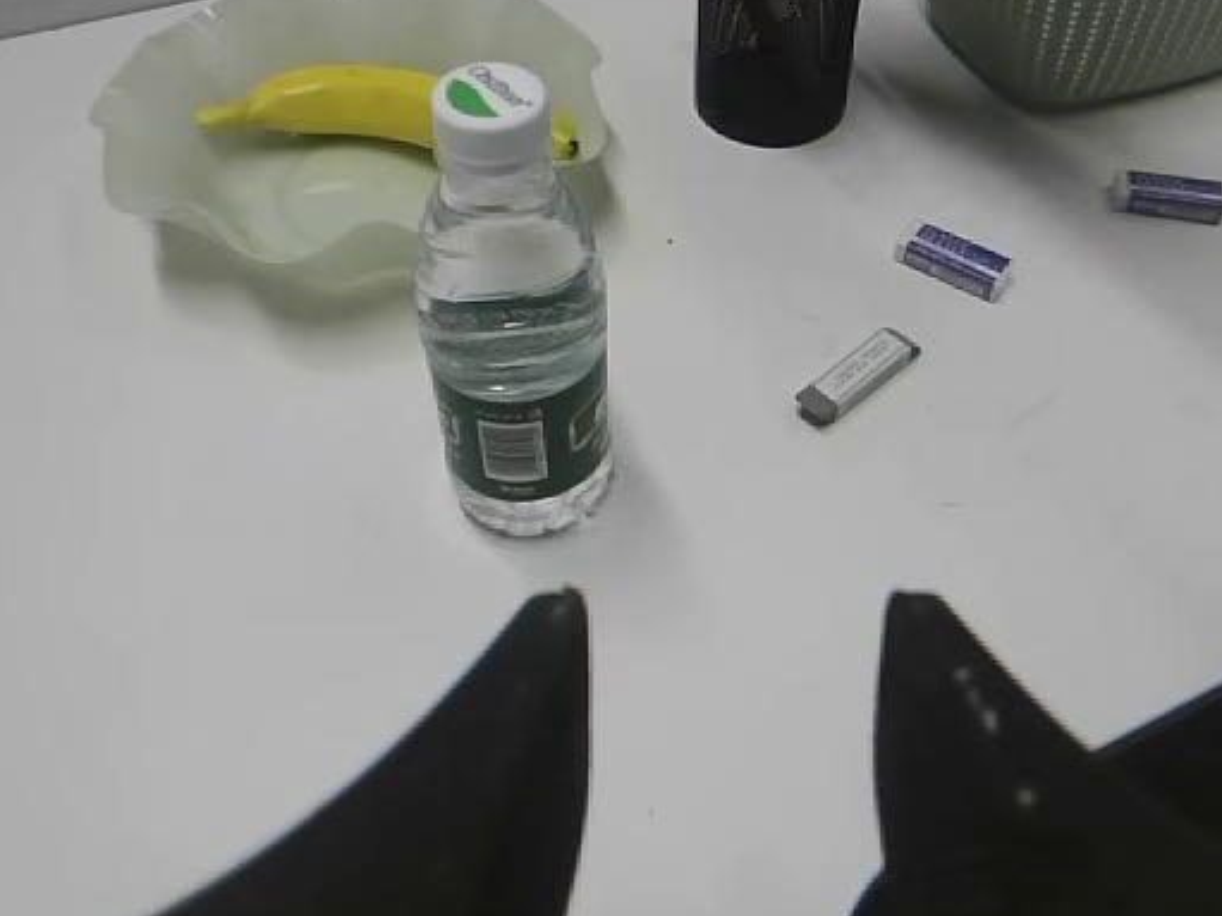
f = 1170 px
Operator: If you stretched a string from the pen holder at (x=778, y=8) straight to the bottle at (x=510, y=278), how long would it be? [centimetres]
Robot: ~25.3 cm
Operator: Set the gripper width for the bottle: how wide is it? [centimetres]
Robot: ~5.5 cm
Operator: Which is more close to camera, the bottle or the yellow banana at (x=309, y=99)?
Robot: the bottle
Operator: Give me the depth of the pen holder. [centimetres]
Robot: ~52.7 cm
